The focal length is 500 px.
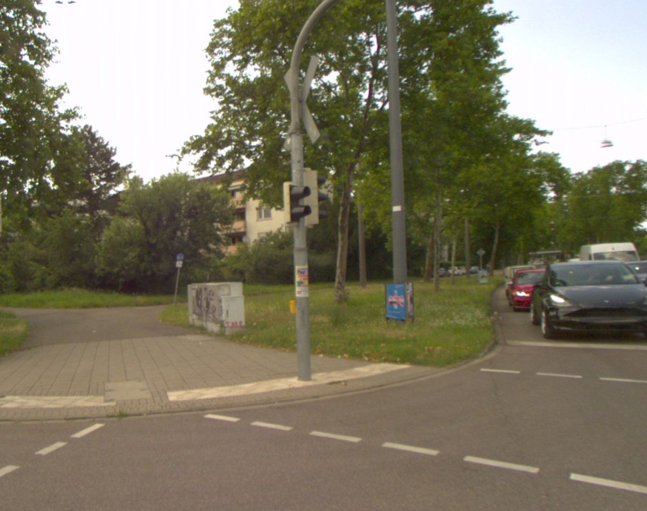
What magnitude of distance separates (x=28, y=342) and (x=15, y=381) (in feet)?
20.8

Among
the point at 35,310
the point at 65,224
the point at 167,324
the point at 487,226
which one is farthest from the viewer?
the point at 487,226

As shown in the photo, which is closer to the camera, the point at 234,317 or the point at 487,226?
the point at 234,317

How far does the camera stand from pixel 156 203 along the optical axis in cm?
3004

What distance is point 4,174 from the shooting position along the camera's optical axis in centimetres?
1520

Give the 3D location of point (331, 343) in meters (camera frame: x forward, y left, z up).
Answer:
(11.21, -0.04, -1.89)

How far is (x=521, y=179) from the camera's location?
42.1m

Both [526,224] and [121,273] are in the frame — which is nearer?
[121,273]

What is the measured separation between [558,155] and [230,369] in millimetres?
40501

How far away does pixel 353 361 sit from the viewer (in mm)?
9819

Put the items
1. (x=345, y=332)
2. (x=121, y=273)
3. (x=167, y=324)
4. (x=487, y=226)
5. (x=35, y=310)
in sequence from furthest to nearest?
(x=487, y=226)
(x=121, y=273)
(x=35, y=310)
(x=167, y=324)
(x=345, y=332)

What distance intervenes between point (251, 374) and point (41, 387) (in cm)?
364

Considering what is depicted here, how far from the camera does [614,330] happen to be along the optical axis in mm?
11104

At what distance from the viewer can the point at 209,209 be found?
3405cm

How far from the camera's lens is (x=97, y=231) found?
43.0 meters

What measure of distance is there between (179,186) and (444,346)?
981 inches

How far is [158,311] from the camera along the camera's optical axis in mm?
23881

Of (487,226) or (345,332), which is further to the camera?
(487,226)

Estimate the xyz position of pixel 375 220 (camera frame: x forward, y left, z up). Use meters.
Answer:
(50.67, -4.11, 3.24)

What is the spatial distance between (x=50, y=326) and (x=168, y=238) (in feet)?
45.3

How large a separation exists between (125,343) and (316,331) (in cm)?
516

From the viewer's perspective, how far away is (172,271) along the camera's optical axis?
3193 centimetres

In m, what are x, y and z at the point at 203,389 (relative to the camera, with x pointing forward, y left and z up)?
(7.57, 1.90, -2.09)
